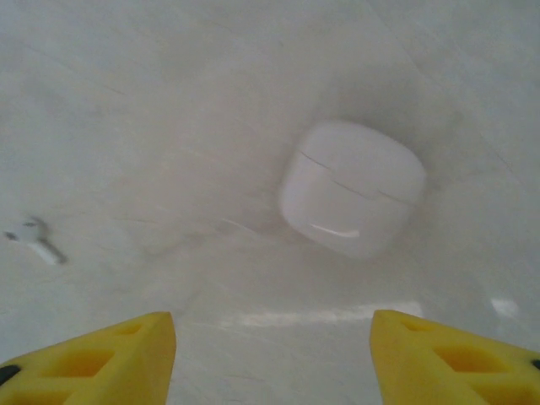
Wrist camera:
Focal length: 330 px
Before I do anything, I need to know how wide the charging case at (x=352, y=187) is.
Approximately 4.5 cm
Which sits further from the lens, the charging case at (x=352, y=187) or the counter at (x=152, y=101)?
The counter
how far the counter at (x=152, y=101) from the charging case at (x=352, y=187)
Approximately 9.7 cm
